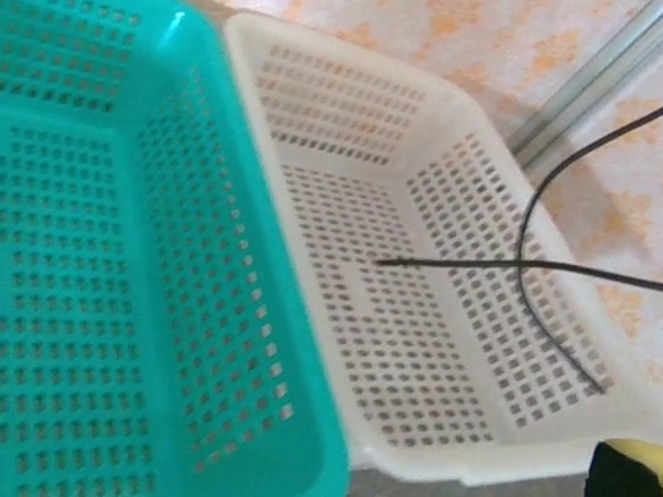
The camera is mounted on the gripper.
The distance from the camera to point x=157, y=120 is 428 mm.
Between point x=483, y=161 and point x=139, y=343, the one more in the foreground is point x=139, y=343.
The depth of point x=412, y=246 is 567 mm.
